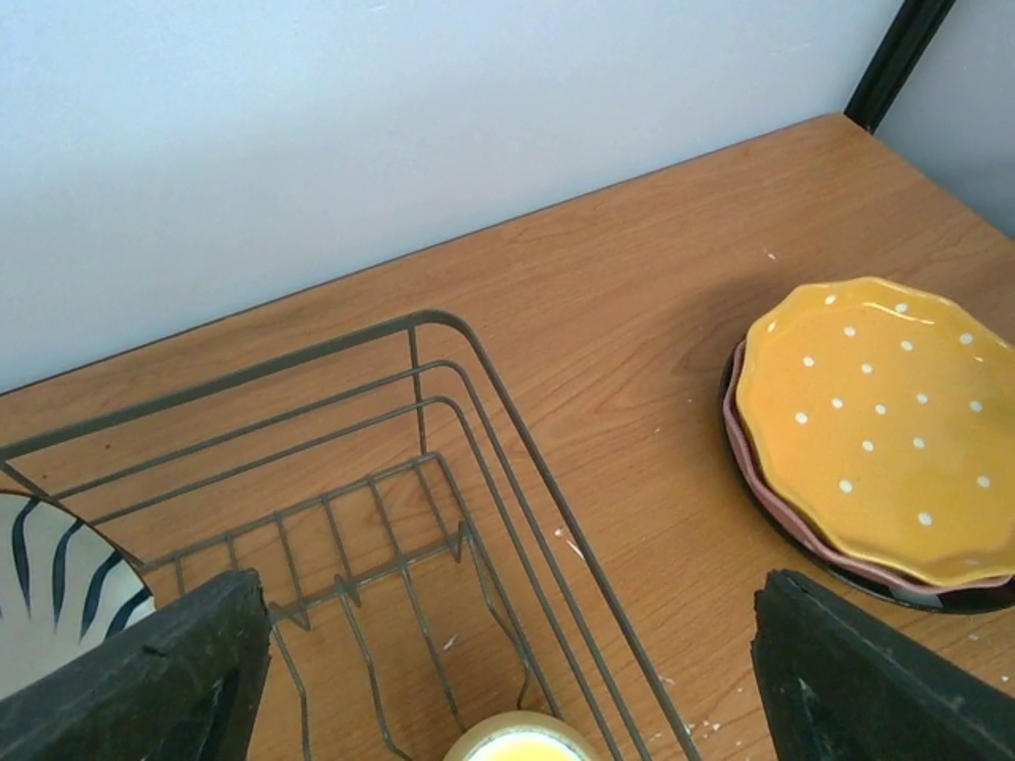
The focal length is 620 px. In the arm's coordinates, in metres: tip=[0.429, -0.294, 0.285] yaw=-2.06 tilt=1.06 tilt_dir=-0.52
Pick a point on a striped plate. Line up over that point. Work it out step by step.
Striped plate: pixel (72, 590)
Going straight down, the gripper lands at: (490, 732)
Offset right in the image ≈ -0.190 m
Offset up in the image ≈ 0.057 m
Image right, in the arm's axes = (cos(yaw), sin(yaw)) = (cos(-2.06), sin(-2.06)) = (-0.470, -0.883)
Image up, in the arm's axes = (-sin(yaw), cos(yaw)) = (0.883, -0.470)
Move = offset right × image right + offset up × image up = -0.190 × (-0.470, -0.883) + 0.057 × (0.883, -0.470) = (0.140, 0.141) m
Goal = tip + move = (0.429, -0.294) + (0.140, 0.141) = (0.569, -0.153) m
Length of the move = √(0.140² + 0.141²) = 0.199 m
Lined up before the move (within 0.02 m)? 0.199 ≥ 0.02, so no
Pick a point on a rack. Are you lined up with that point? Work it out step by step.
Rack: pixel (438, 593)
Going straight down, the gripper lands at: (490, 732)
Offset right in the image ≈ -0.030 m
Offset up in the image ≈ 0.084 m
Image right, in the arm's axes = (cos(yaw), sin(yaw)) = (cos(-2.06), sin(-2.06)) = (-0.470, -0.883)
Image up, in the arm's axes = (-sin(yaw), cos(yaw)) = (0.883, -0.470)
Move = offset right × image right + offset up × image up = -0.030 × (-0.470, -0.883) + 0.084 × (0.883, -0.470) = (0.088, -0.013) m
Goal = tip + move = (0.429, -0.294) + (0.088, -0.013) = (0.517, -0.307) m
Length of the move = √(0.088² + (-0.013)²) = 0.089 m
Lined up (within 0.02 m)? 0.089 ≥ 0.02, so no
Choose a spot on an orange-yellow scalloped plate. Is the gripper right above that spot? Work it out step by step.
Orange-yellow scalloped plate: pixel (876, 392)
Going straight down, the gripper lands at: (490, 732)
Offset right in the image ≈ 0.238 m
Offset up in the image ≈ 0.194 m
Image right, in the arm's axes = (cos(yaw), sin(yaw)) = (cos(-2.06), sin(-2.06)) = (-0.470, -0.883)
Image up, in the arm's axes = (-sin(yaw), cos(yaw)) = (0.883, -0.470)
Move = offset right × image right + offset up × image up = 0.238 × (-0.470, -0.883) + 0.194 × (0.883, -0.470) = (0.059, -0.301) m
Goal = tip + move = (0.429, -0.294) + (0.059, -0.301) = (0.488, -0.595) m
Length of the move = √(0.059² + (-0.301)²) = 0.307 m
Lined up (within 0.02 m)? 0.307 ≥ 0.02, so no
